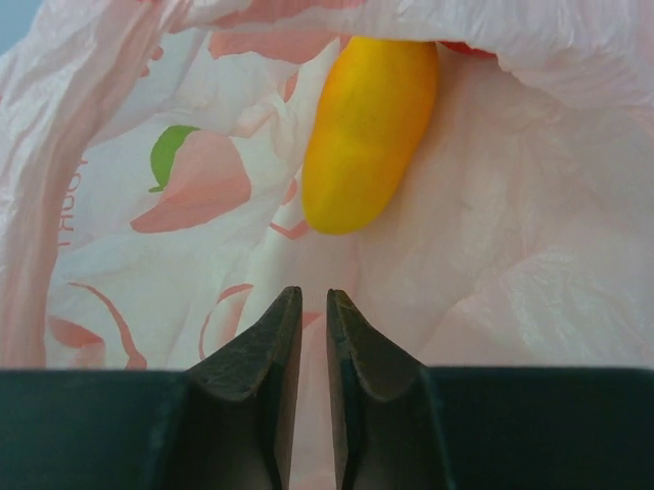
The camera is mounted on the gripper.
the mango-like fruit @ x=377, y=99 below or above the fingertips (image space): Above
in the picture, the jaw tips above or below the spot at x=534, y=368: Above
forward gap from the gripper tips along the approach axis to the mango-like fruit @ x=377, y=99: 6.8 cm
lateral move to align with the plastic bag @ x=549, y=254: Right by 9.8 cm
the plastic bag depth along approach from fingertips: 3.2 cm
